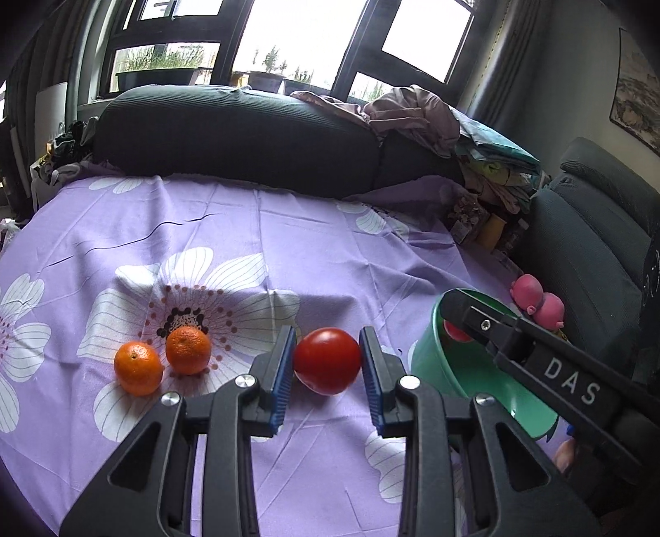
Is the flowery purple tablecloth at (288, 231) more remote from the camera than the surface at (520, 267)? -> No.
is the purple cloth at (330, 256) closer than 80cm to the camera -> Yes.
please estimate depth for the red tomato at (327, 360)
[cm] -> 10.3
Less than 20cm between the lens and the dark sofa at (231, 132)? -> No.
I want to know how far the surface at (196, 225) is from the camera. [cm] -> 33.9
